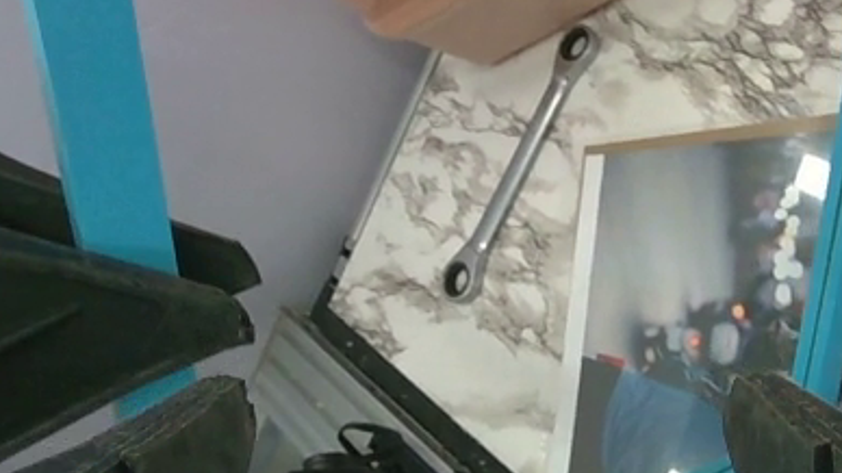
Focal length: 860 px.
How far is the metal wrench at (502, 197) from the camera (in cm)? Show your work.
Real size ≈ 23.0 cm
Edge pixels: (454, 298), (586, 26)
Apparent size = √((586 - 454)² + (298 - 26)²) = 302 px
Depth = focal length × real size / apparent size = 860 × 23.0 / 302 = 65.5 cm
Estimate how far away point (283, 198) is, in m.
0.772
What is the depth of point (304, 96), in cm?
74.5
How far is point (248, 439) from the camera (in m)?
0.146
